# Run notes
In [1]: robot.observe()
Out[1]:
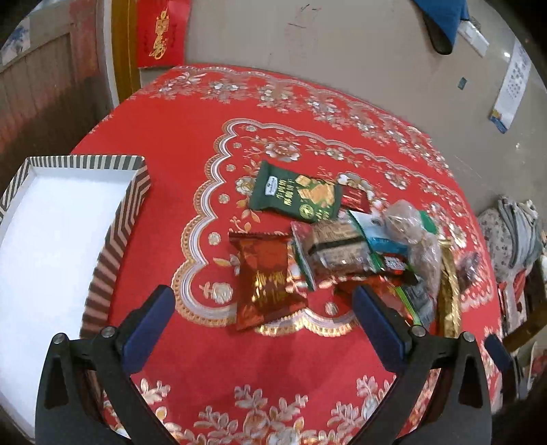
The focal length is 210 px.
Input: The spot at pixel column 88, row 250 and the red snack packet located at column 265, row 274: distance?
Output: 16.1 cm.
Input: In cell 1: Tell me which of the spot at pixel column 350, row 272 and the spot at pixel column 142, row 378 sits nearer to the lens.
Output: The spot at pixel column 142, row 378.
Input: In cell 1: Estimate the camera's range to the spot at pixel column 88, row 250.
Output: 14.2 cm.
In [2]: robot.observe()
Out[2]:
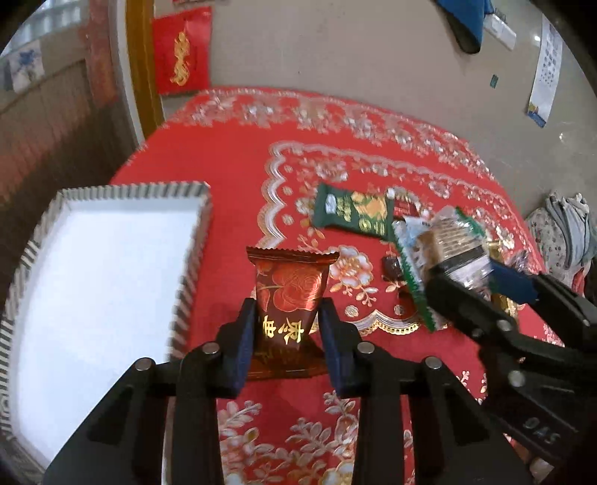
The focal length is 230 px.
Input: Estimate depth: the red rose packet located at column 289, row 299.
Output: 10.9 cm.
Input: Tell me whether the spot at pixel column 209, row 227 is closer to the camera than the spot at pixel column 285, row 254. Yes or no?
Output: No.
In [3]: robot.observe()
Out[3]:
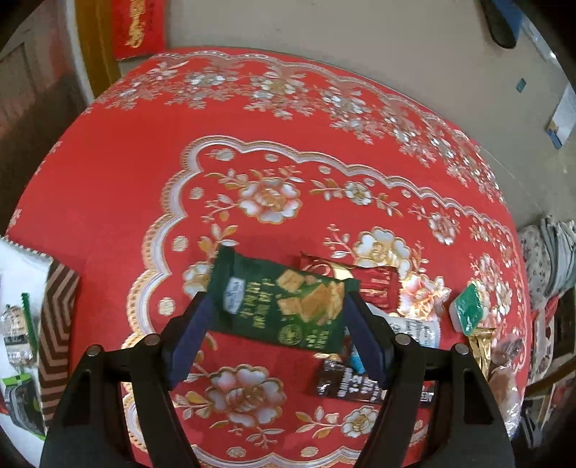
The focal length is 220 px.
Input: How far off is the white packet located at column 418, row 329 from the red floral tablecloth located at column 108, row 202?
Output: 26.9 cm.
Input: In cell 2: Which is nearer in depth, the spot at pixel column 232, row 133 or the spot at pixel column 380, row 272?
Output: The spot at pixel column 380, row 272.
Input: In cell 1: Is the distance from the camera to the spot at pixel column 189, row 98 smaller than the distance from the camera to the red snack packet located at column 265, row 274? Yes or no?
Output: No.
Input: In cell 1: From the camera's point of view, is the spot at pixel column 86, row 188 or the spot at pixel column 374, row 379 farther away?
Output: The spot at pixel column 86, row 188.
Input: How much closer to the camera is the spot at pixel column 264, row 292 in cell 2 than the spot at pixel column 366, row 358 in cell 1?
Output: 3.1 cm.
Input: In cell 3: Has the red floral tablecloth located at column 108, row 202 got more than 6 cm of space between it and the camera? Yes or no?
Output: Yes.
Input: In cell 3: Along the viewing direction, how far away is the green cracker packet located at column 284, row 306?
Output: 12.7 cm.
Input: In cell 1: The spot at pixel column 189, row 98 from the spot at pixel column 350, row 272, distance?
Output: 36.4 cm.
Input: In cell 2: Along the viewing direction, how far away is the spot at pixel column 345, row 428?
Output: 12.8 cm.
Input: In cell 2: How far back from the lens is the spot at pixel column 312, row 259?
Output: 11.9 cm.
